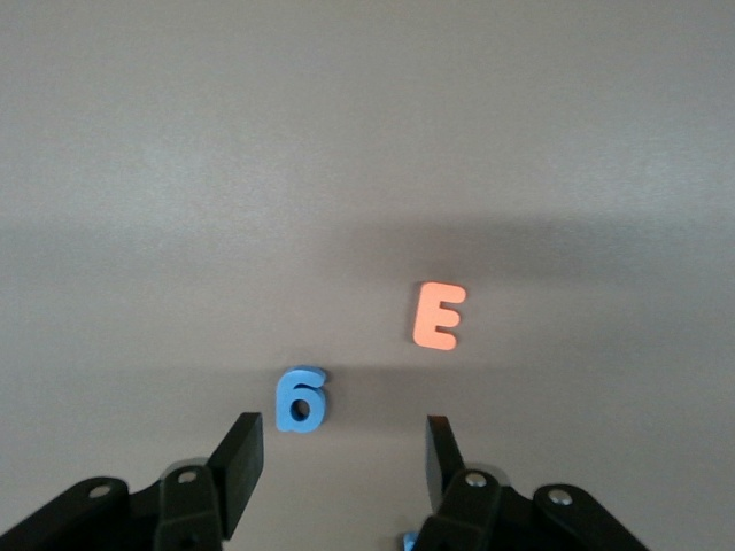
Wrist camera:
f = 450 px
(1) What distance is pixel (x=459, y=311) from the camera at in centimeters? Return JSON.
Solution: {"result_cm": 22}
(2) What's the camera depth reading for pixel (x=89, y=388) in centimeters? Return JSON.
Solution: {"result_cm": 23}
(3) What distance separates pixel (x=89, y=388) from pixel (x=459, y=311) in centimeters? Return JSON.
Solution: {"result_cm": 19}
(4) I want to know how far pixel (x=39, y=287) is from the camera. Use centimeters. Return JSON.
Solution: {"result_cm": 22}
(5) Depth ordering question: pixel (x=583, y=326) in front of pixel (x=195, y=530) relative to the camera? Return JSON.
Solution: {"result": false}
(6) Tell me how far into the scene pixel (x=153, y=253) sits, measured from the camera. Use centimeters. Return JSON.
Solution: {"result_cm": 22}
